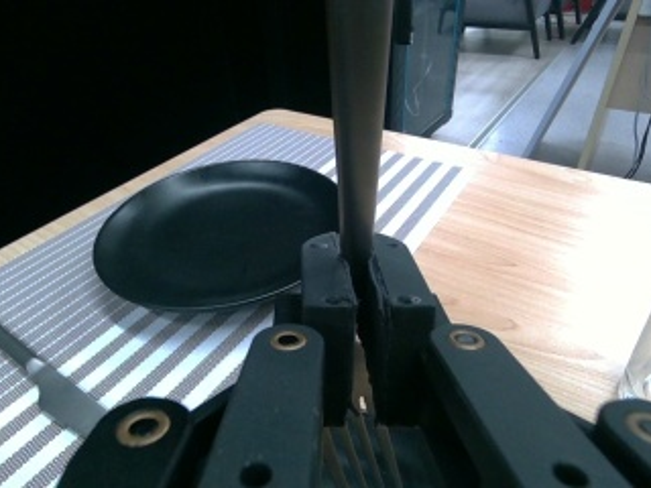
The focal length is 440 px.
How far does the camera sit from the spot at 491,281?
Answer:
333 mm.
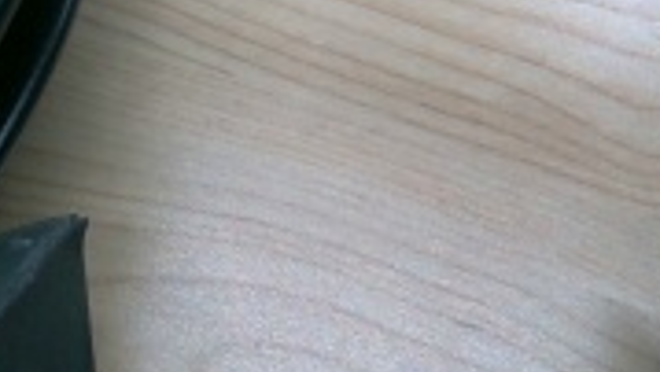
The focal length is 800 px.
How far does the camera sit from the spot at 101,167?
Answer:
119 mm.
